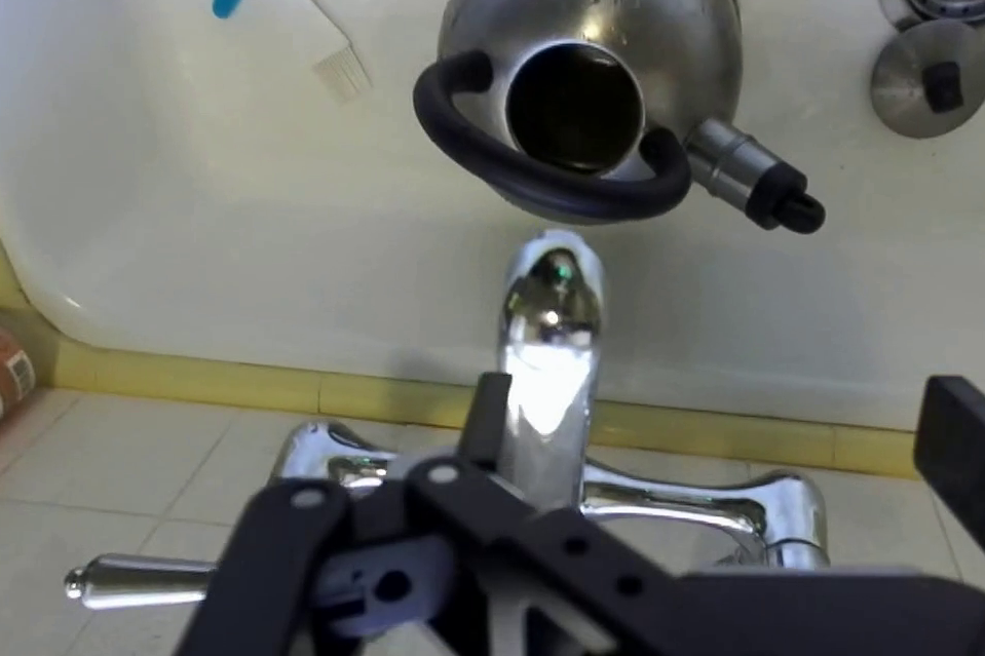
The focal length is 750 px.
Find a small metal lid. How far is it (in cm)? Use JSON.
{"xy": [907, 85], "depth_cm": 48.4}
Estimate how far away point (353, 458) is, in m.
0.322
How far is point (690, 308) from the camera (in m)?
0.521
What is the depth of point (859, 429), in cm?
47.0
